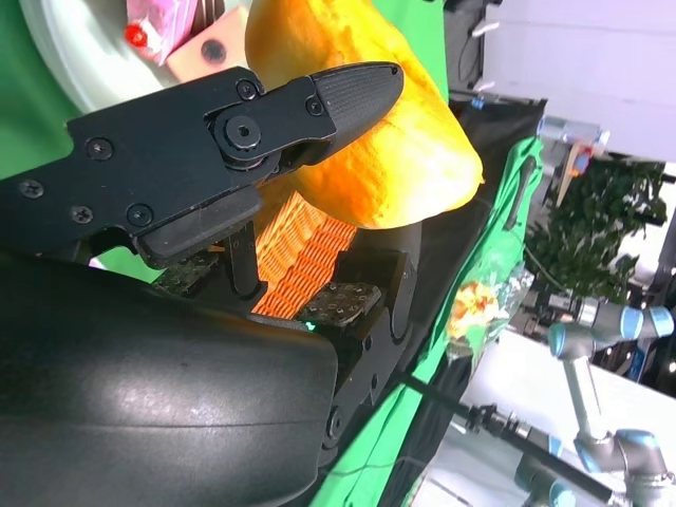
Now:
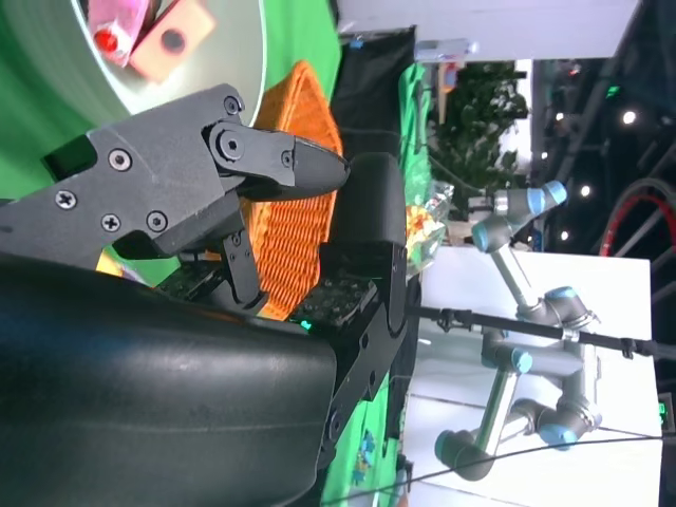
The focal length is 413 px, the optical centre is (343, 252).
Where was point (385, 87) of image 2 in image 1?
[494, 152]
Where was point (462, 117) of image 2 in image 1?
[584, 205]
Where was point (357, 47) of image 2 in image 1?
[478, 106]
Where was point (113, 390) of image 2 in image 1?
on the gripper
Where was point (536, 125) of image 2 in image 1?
[670, 236]
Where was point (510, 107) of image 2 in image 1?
[645, 209]
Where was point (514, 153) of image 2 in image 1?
[635, 259]
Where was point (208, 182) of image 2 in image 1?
moved
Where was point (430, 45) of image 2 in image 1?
[557, 123]
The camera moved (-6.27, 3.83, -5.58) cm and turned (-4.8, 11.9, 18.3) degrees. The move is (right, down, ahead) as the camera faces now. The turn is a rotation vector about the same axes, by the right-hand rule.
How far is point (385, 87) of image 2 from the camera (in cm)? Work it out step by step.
Same point in image 1: (494, 152)
Lens distortion: small
With the camera's turn undone = (494, 152) rotated by (4.8, -11.9, -18.3) degrees = (363, 92)
Shift in x = 363 - 385 = -22 px
Pixels from centre = 363 - 343 = 20 px
Depth = (focal length × move right - pixels from centre × move ahead) / shift = (413 × (-6.27) - 20 × (-5.58)) / (-22) = (-2589.51 - (-111.6)) / (-22) = -2477.91 / (-22) = 112.6 cm
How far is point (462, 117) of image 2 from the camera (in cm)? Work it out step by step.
Same point in image 1: (584, 205)
Lens distortion: small
With the camera's turn undone = (584, 205) rotated by (4.8, -11.9, -18.3) degrees = (455, 120)
Shift in x = 455 - 462 = -7 px, too small to triangulate
Estimated depth ≈ 426.2 cm
